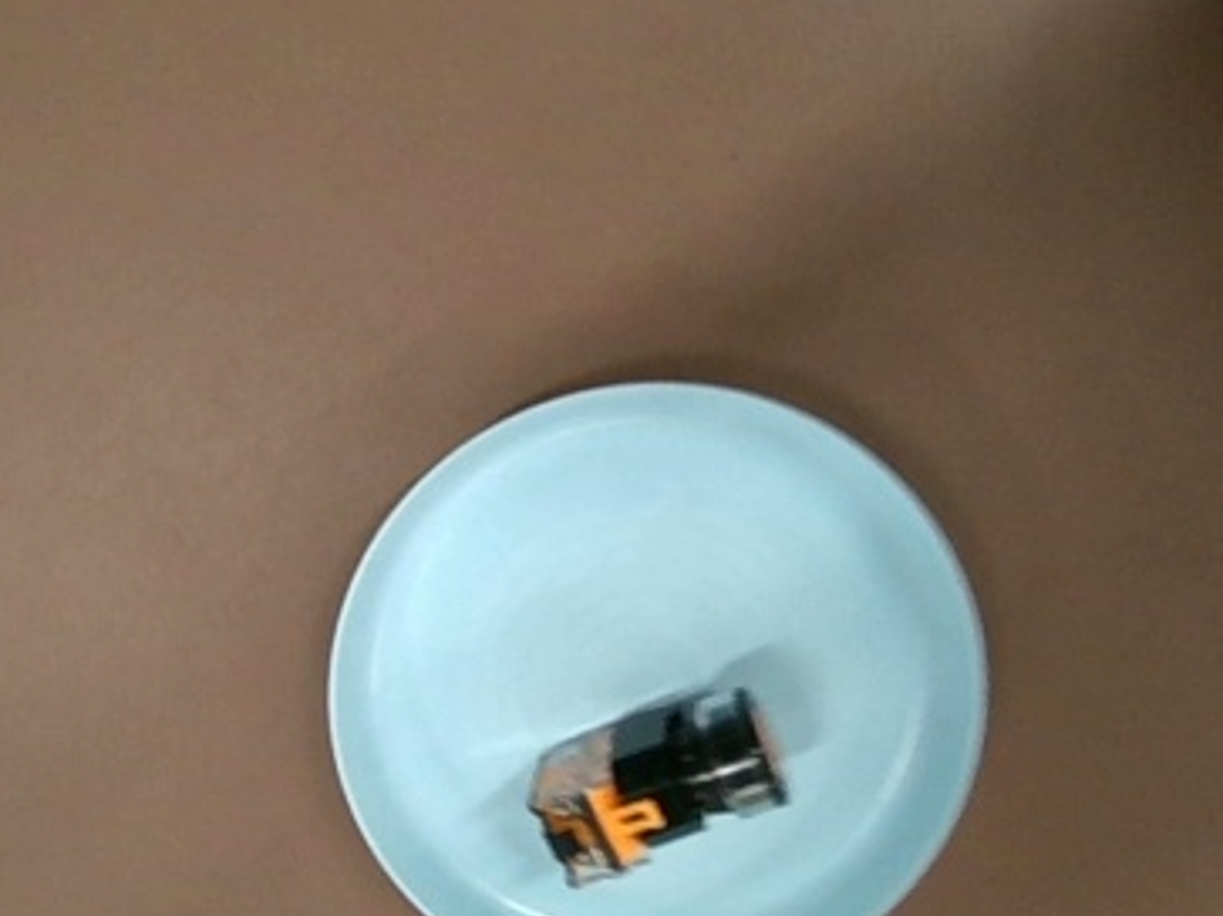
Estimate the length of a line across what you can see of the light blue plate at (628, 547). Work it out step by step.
Actual size ≈ 18.8 cm
Edge pixels: (358, 824), (952, 558)
Apparent size = √((952 − 358)² + (824 − 558)²) = 651 px
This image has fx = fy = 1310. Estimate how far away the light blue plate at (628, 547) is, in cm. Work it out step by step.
Depth = focal length × actual size ÷ apparent size = 1310 × 18.8 ÷ 651 = 37.8 cm
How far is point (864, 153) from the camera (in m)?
0.360
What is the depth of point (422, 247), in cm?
37.2
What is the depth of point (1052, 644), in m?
0.384
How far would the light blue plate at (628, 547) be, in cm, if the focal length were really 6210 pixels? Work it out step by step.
Depth = focal length × actual size ÷ apparent size = 6210 × 18.8 ÷ 651 = 179.3 cm
